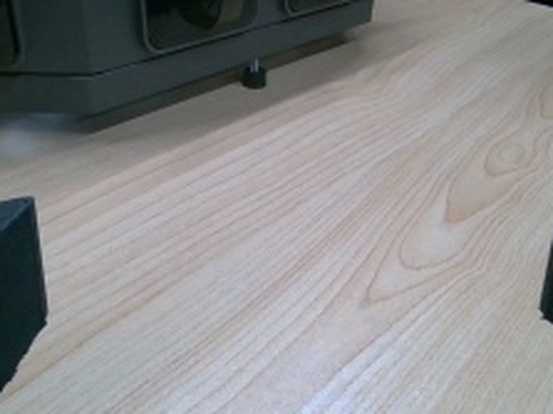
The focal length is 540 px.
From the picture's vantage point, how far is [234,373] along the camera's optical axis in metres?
0.169

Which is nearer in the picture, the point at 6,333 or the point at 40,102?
the point at 6,333

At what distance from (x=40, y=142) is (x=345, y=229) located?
0.531ft

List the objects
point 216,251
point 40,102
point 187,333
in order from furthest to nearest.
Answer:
point 40,102 → point 216,251 → point 187,333

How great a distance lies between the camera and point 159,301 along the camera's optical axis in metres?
0.190

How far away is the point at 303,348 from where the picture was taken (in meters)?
0.182

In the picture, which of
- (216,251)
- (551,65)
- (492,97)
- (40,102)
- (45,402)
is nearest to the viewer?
(45,402)

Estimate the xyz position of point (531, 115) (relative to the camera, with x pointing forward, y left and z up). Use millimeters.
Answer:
(374, -171, 62)

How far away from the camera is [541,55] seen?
0.490 m

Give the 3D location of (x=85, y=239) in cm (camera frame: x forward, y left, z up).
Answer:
(21.2, 7.7, -1.3)

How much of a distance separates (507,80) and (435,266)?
0.263m

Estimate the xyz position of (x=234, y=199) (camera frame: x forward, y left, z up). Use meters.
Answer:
(0.249, 0.020, 0.004)

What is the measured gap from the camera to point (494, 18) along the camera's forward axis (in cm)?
58.6

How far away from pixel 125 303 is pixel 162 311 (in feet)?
0.044

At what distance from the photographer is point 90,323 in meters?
0.177

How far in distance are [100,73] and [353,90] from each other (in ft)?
0.593

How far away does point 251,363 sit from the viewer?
17.3cm

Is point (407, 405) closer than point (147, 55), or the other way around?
point (407, 405)

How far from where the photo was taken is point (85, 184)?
0.797 feet

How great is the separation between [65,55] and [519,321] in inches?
9.12

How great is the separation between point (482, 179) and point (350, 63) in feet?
0.563

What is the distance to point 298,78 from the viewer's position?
15.20 inches

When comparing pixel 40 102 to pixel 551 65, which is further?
pixel 551 65
